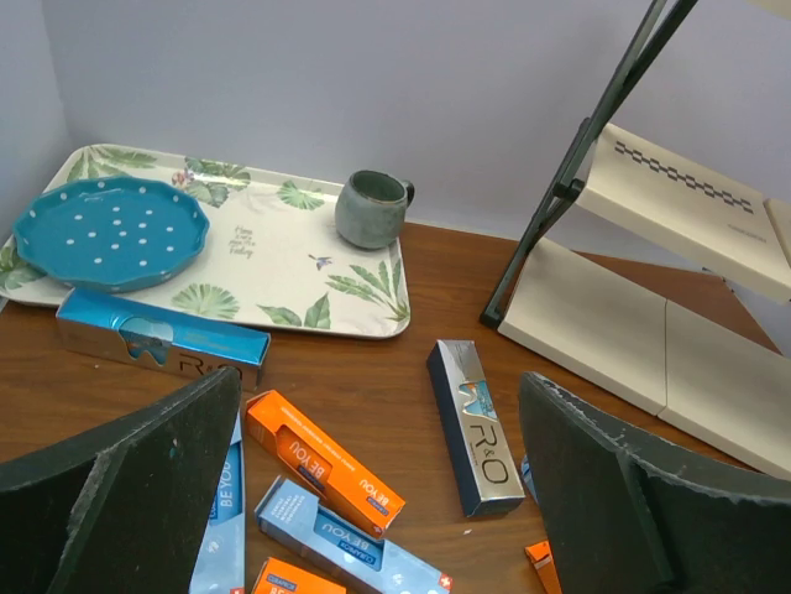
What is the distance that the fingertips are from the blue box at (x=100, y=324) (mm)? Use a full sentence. Measured from the fingertips, the blue box at (x=100, y=324) is 395 millimeters away.
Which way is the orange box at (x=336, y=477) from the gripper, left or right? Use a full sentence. With respect to the fingers, the orange box at (x=336, y=477) is located on the left.
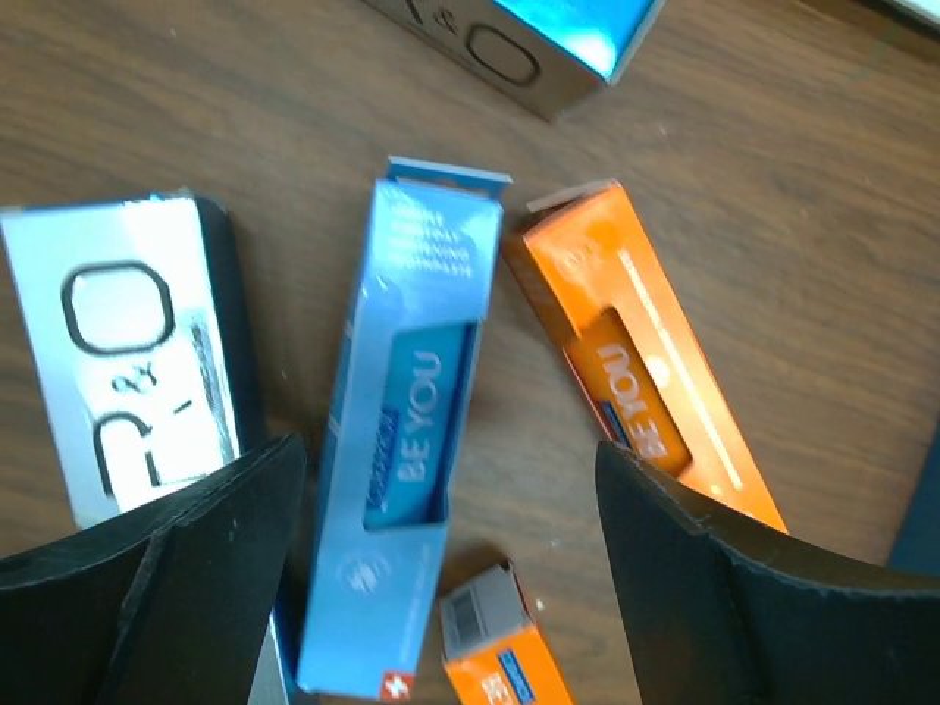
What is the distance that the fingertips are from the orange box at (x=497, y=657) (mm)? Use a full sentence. Measured from the fingertips, the orange box at (x=497, y=657) is 81 millimeters away.
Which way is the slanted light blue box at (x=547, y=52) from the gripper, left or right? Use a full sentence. With respect to the fingers, the slanted light blue box at (x=547, y=52) is located on the right.
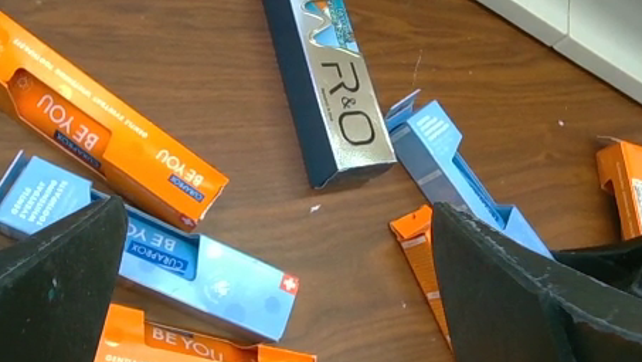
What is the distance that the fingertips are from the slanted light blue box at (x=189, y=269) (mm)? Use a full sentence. Measured from the fingertips, the slanted light blue box at (x=189, y=269) is 165 millimeters away.
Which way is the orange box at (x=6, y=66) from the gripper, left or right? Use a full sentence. With respect to the fingers, the orange box at (x=6, y=66) is located on the left.
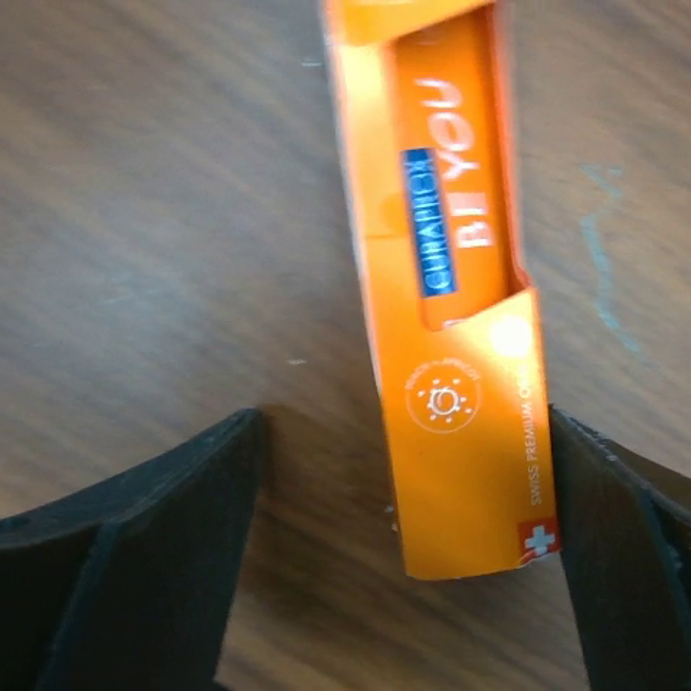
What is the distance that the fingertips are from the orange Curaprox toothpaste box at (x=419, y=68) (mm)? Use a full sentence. Measured from the fingertips, the orange Curaprox toothpaste box is 85 millimeters away.
